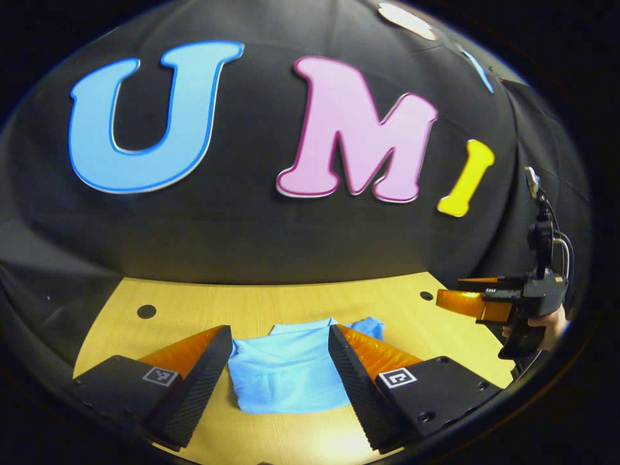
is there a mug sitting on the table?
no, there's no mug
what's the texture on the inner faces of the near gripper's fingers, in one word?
ridged
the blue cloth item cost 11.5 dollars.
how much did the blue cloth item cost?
it cost 11.5 dollars.
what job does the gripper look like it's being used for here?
folding a piece of clothing
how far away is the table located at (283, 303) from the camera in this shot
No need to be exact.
Estimated at 51 cm.
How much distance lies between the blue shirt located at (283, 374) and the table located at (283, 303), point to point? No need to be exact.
About 23 cm, straight-line.
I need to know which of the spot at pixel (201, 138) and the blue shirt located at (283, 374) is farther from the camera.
The blue shirt located at (283, 374) lies farther out.
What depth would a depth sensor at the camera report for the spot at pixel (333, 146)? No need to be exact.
Its depth is about 33 cm.
